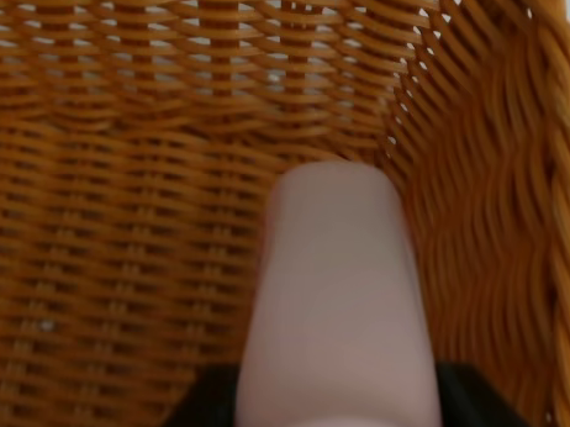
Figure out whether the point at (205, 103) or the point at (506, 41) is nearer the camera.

point at (506, 41)

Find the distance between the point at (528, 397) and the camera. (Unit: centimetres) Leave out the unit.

12.9

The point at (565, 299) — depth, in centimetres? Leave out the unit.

12.6

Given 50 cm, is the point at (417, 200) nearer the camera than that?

yes

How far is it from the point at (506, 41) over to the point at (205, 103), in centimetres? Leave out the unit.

9.0

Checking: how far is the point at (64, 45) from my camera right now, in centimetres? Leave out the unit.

21.3

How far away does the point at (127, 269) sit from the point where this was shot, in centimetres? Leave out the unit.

21.6

